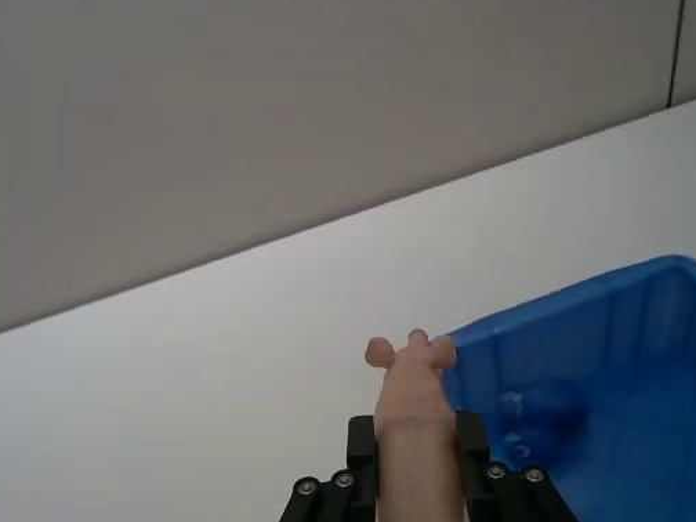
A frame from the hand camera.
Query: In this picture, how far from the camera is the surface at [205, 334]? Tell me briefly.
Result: The camera is separated from the surface at [205, 334] by 43.7 cm.
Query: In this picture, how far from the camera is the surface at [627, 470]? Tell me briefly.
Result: The camera is separated from the surface at [627, 470] by 27.8 cm.
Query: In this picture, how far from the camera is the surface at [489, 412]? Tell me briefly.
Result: The camera is separated from the surface at [489, 412] by 31.6 cm.
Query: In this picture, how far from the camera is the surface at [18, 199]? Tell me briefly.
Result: The camera is separated from the surface at [18, 199] by 45.6 cm.
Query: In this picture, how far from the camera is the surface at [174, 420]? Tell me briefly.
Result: The camera is separated from the surface at [174, 420] by 38.0 cm.
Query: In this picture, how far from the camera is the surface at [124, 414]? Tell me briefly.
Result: The camera is separated from the surface at [124, 414] by 39.3 cm.
